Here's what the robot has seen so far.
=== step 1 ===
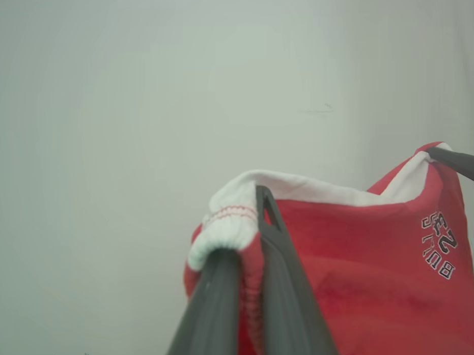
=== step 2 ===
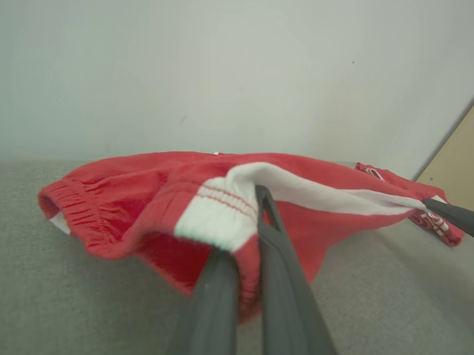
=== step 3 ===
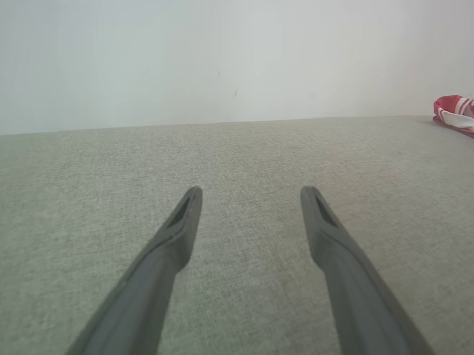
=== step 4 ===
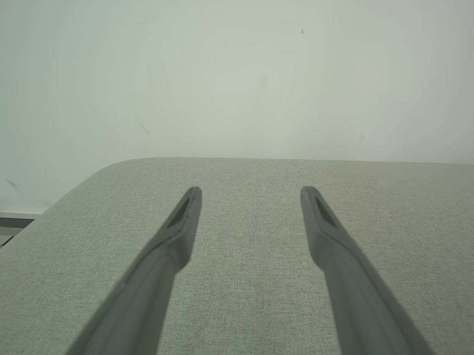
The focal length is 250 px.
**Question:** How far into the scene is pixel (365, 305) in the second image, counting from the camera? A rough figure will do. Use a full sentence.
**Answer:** The range from the camera to pixel (365, 305) in the second image is 22 cm.

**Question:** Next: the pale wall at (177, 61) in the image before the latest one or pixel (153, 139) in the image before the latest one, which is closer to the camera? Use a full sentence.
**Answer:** Of the pale wall at (177, 61) in the image before the latest one and pixel (153, 139) in the image before the latest one, the camera is closer to pixel (153, 139) in the image before the latest one.

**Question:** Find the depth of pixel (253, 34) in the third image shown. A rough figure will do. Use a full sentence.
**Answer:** Seen from the camera, pixel (253, 34) in the third image shown lies at a depth of 44 cm.

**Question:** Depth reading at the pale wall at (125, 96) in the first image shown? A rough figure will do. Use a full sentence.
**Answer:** Relative to the camera, the pale wall at (125, 96) in the first image shown sits at a depth of 34 cm.

